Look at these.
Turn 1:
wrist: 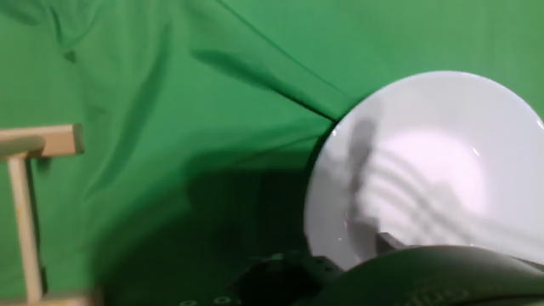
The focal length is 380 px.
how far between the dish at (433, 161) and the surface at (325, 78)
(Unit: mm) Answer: 109 millimeters
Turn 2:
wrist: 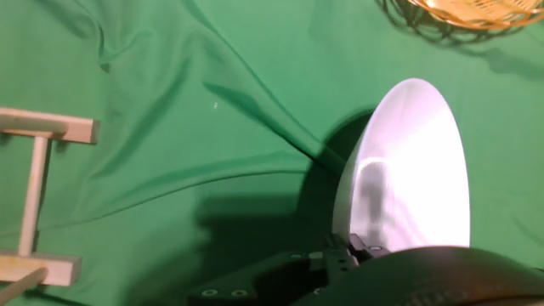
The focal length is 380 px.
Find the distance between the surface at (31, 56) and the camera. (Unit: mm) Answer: 309 millimeters
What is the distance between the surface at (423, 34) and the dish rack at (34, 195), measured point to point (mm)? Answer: 358 millimeters
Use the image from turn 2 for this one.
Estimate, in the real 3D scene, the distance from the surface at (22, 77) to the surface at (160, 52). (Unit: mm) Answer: 111 millimeters
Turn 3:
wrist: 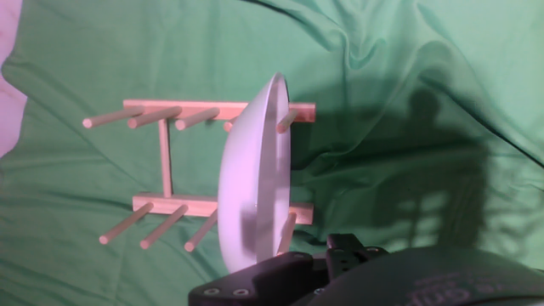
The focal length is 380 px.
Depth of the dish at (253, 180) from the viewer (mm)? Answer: 230 millimeters
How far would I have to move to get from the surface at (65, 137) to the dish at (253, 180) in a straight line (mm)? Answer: 332 millimeters
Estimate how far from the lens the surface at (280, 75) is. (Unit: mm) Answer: 319 millimeters
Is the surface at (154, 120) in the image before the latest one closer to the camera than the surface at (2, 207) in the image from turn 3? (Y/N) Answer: Y
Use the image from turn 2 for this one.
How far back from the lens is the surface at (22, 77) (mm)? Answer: 309 millimeters
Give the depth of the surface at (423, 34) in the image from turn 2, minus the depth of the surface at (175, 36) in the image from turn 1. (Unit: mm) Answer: 92 millimeters
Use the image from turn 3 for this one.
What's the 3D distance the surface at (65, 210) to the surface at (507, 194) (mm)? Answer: 512 millimeters
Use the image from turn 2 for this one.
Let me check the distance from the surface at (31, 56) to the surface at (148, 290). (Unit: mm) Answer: 213 millimeters
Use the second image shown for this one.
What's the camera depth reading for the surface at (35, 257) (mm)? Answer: 304 millimeters
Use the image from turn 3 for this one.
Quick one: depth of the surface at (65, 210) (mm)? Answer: 486 millimeters
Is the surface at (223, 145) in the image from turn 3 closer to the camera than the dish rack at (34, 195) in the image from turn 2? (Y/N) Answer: N
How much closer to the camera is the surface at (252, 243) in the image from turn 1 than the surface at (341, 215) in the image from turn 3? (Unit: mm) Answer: 139 millimeters
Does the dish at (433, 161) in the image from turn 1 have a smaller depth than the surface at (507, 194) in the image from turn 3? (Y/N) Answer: Y
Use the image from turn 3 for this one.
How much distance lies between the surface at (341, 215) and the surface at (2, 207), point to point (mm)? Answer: 437 millimeters
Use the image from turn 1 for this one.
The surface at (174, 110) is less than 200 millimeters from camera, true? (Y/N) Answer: N
